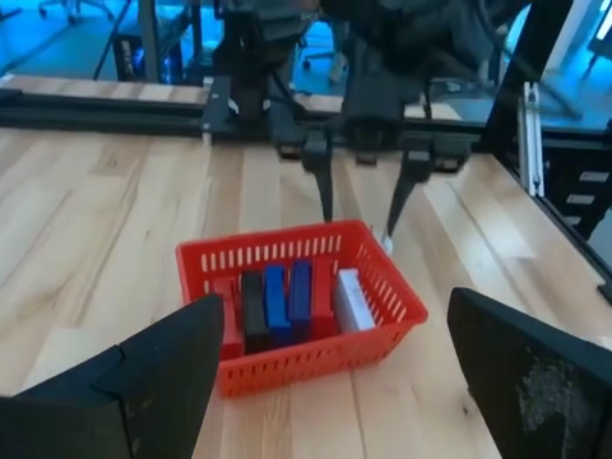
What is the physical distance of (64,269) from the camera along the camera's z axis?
350mm

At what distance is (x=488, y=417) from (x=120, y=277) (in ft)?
1.076

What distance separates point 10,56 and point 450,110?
3608 mm

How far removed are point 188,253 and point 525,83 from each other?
49.3 centimetres

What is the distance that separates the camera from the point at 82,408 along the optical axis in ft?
0.159

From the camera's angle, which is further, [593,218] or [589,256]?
[593,218]

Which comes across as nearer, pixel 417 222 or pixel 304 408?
pixel 304 408

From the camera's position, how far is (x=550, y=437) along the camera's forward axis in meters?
0.070

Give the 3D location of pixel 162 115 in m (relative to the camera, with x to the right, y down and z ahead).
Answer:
(-0.202, -0.160, 0.579)

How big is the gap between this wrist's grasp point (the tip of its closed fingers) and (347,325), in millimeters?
201

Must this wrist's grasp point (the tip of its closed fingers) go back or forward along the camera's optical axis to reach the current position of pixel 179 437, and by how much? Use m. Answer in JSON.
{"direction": "back", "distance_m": 0.033}

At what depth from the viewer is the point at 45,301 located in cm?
32.1

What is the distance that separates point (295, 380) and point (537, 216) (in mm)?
371

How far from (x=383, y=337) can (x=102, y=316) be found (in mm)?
212

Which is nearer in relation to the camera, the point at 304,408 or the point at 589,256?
the point at 304,408

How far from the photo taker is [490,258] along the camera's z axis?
0.421 m

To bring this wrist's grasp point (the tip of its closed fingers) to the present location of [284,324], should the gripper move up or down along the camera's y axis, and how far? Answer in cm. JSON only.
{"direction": "down", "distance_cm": 4.5}

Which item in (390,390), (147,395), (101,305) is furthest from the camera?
(101,305)

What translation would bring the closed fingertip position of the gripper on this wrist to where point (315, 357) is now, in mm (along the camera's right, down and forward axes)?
(-3, 62, 153)

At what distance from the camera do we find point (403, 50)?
1.176ft

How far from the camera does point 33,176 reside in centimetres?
45.5

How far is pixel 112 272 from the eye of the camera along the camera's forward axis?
1.158ft

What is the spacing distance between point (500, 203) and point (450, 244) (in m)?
0.125

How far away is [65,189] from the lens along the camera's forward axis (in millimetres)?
441

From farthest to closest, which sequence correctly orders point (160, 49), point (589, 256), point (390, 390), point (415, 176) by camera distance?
point (160, 49) > point (589, 256) > point (415, 176) > point (390, 390)

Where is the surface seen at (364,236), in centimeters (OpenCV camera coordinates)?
(4.7, 0.6, 33.8)

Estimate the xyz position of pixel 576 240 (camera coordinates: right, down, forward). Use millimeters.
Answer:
(304, 12, 461)
